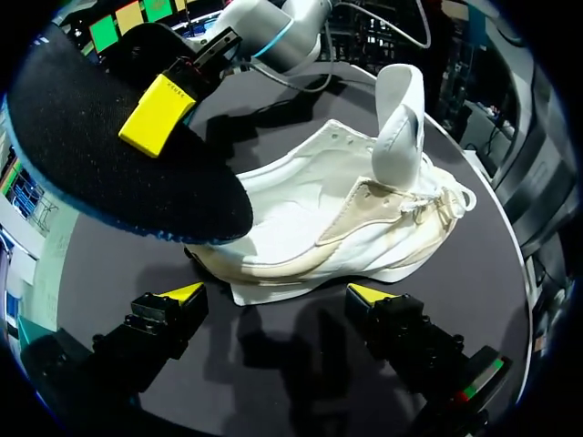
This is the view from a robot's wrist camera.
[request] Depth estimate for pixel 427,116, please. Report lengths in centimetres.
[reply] Looks like 34.4 centimetres.
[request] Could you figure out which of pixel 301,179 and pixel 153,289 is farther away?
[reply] The more distant is pixel 153,289.
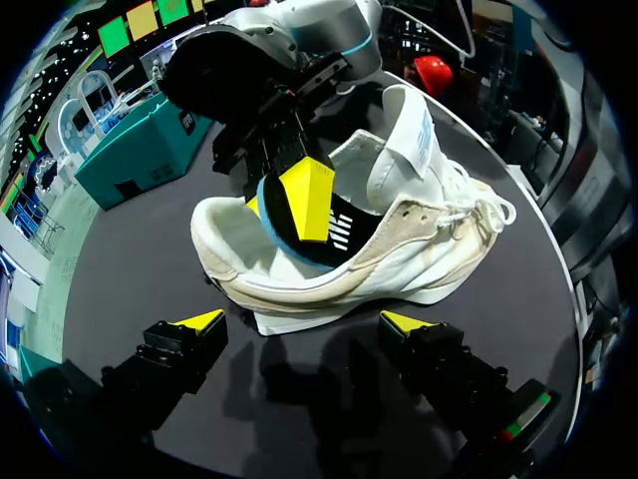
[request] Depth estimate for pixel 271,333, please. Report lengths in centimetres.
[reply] Looks like 16.9 centimetres.
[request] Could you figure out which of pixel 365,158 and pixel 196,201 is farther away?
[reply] The more distant is pixel 196,201.
